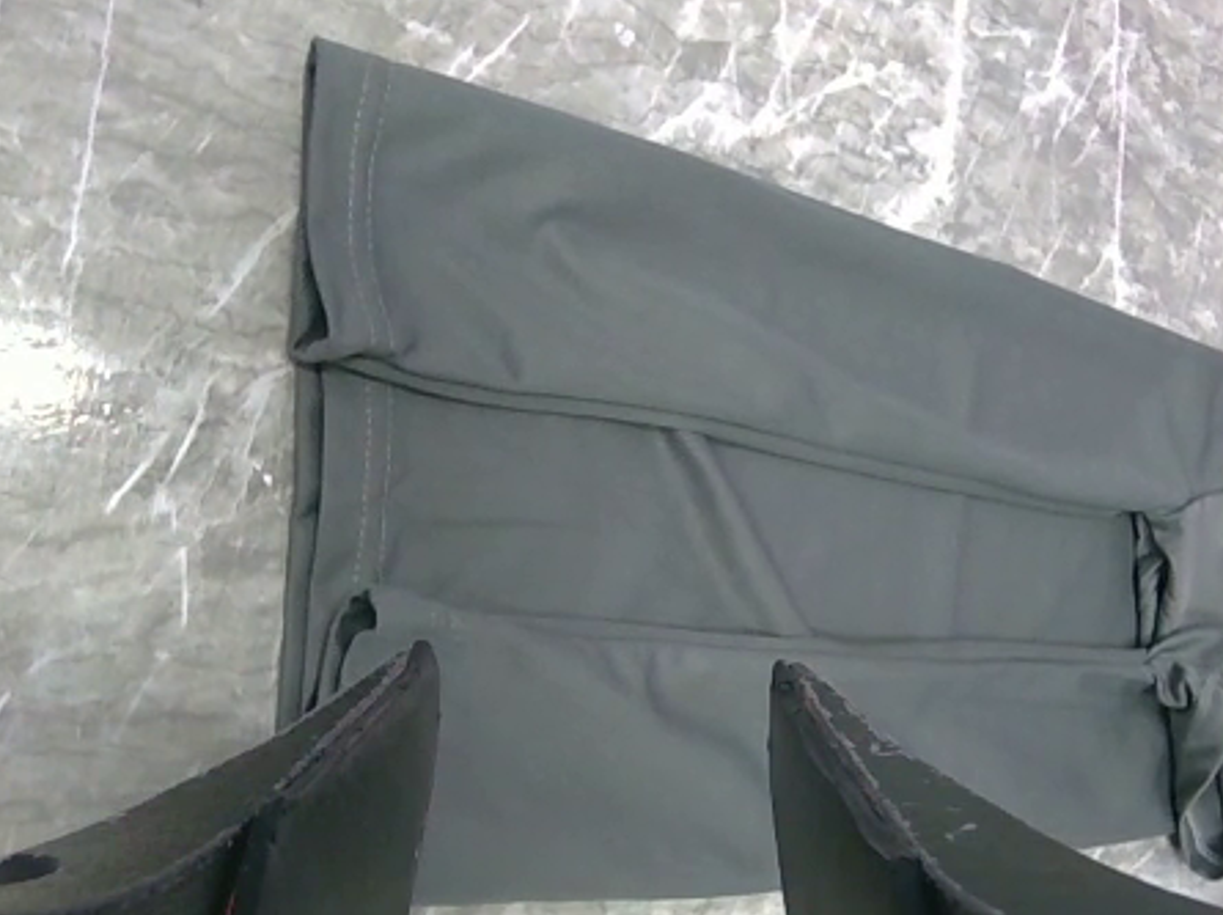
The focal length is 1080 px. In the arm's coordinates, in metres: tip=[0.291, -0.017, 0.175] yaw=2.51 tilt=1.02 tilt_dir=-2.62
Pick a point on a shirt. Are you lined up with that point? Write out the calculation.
Shirt: pixel (732, 520)
Spot straight below the gripper: (292, 626)
Gap right in the picture ≈ 0.142 m
Gap up in the picture ≈ 0.032 m
Picture right, in the arm's axes = (cos(yaw), sin(yaw)) = (cos(2.51), sin(2.51)) = (-0.807, 0.590)
Picture up, in the arm's axes = (-sin(yaw), cos(yaw)) = (-0.590, -0.807)
Move = gap right × picture right + gap up × picture up = 0.142 × (-0.807, 0.590) + 0.032 × (-0.590, -0.807) = (-0.133, 0.058) m
Target = tip + move = (0.291, -0.017) + (-0.133, 0.058) = (0.158, 0.041) m
Distance to move = √((-0.133)² + 0.058²) = 0.145 m
Lined up (within 0.02 m)? 0.145 ≥ 0.02, so no
